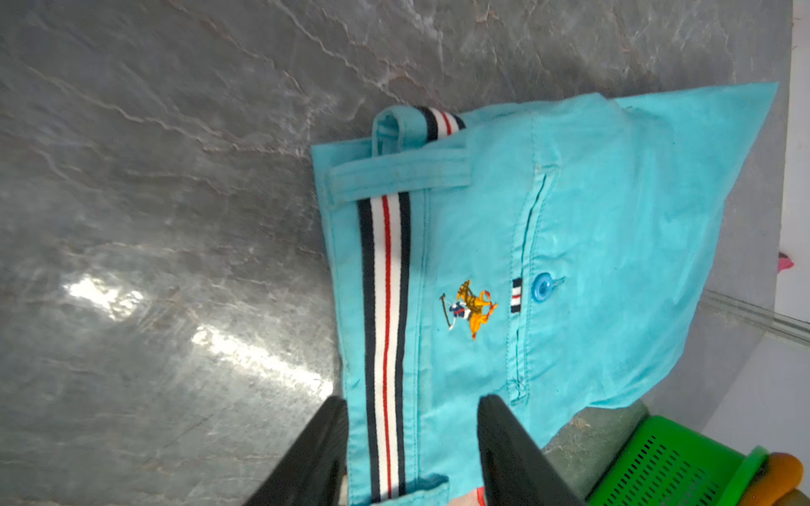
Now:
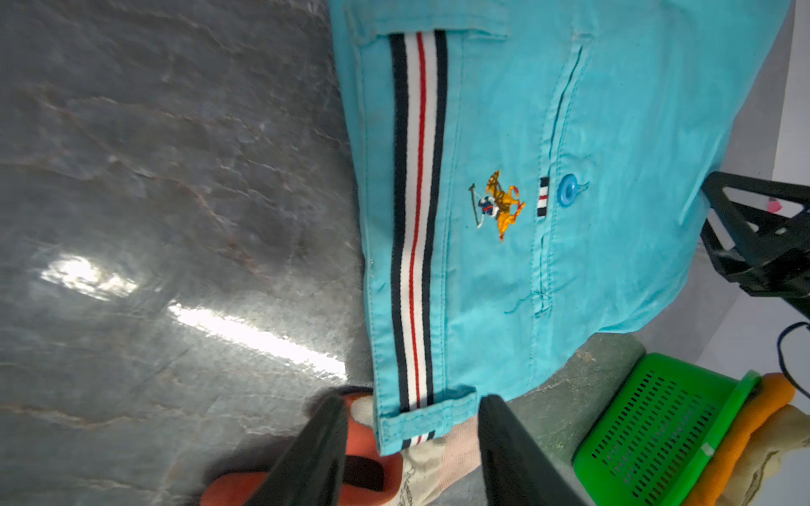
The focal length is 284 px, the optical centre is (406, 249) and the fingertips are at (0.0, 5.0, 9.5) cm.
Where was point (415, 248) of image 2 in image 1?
[387, 351]
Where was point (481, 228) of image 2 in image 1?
[453, 330]
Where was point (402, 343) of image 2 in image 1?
[375, 434]
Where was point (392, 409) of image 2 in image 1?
[363, 499]
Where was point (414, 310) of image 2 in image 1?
[388, 403]
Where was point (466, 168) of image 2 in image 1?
[435, 284]
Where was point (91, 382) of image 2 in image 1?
[84, 474]
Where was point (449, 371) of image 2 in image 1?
[421, 461]
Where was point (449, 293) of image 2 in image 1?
[421, 389]
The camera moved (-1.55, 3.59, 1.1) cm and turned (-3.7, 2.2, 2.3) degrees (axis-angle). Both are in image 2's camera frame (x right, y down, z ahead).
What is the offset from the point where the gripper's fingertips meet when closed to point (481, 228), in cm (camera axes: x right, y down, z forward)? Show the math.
In image 1: (453, 330)
Lens distortion: small, but non-square pixels can throw off triangulation
Depth ≈ 14.7 cm
Right of the camera = (x - centre x) * depth / focal length = (481 - 406) * 14.7 / 284 = 3.9 cm
Down from the camera = (y - centre y) * depth / focal length = (228 - 249) * 14.7 / 284 = -1.1 cm
Offset = (right, down, depth) - fingertips = (3.9, -1.1, 14.7) - (0.0, 5.0, 9.5) = (3.9, -6.1, 5.2) cm
Between the fingers? no
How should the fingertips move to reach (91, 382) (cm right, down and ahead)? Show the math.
In image 1: (84, 474)
Lens distortion: small
Corrected for the turn = (84, 474) rotated by (3.7, -2.2, -2.3) degrees = (84, 467)
Parallax in y = 467 - 382 = 85 px
Pixels from centre = 467 - 249 = 218 px
Depth = (focal length * move down - pixels from centre * move ahead) / parallax = (284 * 3.59 - 218 * 1.1) / 85 = (1019.56 - 239.8) / 85 = 779.76 / 85 = 9.2 cm
Right of the camera ≈ -10.2 cm
Down from the camera ≈ 4.0 cm
Offset = (right, down, depth) - fingertips = (-10.2, 4.0, 9.2) - (0.0, 5.0, 9.5) = (-10.2, -1.0, -0.3) cm
Between the fingers? no
